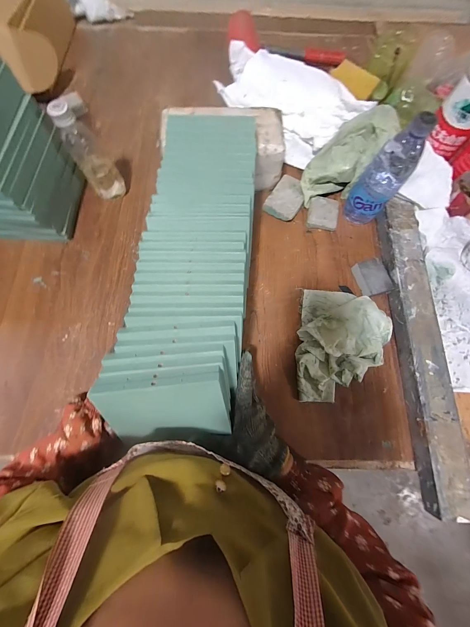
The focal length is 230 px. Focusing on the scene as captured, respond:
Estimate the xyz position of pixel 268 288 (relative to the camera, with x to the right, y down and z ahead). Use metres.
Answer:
(0.066, -0.050, 0.461)

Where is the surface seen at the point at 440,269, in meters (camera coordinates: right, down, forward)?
(0.413, -0.087, 0.471)

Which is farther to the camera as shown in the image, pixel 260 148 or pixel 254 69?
pixel 254 69

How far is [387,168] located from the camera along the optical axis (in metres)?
0.376

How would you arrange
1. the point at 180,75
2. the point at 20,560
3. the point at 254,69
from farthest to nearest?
1. the point at 180,75
2. the point at 254,69
3. the point at 20,560

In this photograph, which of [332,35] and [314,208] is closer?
[314,208]

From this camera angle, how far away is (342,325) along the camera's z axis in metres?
0.411

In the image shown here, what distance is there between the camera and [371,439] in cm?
39.0

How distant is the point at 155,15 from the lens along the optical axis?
2.060 feet

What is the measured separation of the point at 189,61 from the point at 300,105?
1.125 ft

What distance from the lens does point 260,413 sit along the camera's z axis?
0.328 m

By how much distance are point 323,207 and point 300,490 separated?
494mm

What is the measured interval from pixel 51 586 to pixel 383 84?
3.114ft

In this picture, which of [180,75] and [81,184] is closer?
[81,184]

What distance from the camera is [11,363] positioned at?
406 mm

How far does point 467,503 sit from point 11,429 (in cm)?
70.1

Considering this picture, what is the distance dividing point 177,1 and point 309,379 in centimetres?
103.6

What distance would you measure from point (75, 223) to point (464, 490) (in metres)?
0.802

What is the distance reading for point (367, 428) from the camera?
1.293 ft

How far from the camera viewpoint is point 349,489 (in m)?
1.112

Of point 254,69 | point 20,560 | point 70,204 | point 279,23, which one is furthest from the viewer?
point 279,23

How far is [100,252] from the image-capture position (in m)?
0.471

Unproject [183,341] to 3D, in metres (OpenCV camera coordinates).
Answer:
(-0.062, 0.035, 0.286)
